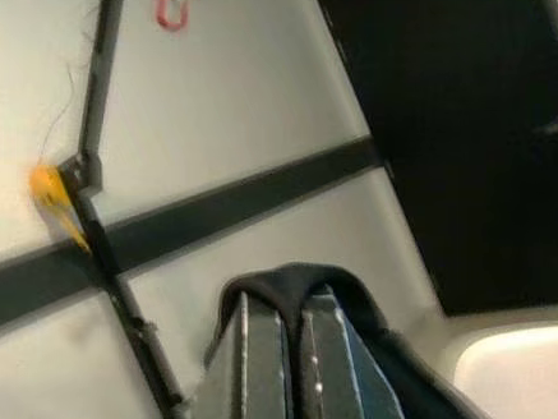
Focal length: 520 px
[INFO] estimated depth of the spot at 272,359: 7.8 centimetres
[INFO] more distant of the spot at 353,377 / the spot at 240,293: The spot at 240,293
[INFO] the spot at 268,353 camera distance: 7.9 centimetres
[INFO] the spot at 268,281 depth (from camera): 9.8 centimetres
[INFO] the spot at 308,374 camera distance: 7.6 centimetres
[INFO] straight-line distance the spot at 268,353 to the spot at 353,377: 1.3 centimetres
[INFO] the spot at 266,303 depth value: 9.3 centimetres
